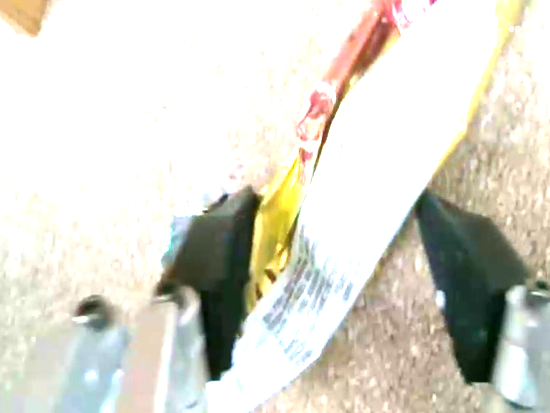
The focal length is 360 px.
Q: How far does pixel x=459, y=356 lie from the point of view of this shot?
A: ~3.6 in
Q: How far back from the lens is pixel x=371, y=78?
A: ~4.8 in
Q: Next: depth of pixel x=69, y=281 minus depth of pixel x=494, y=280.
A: ~3.3 in
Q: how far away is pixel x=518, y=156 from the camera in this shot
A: ~4.8 in
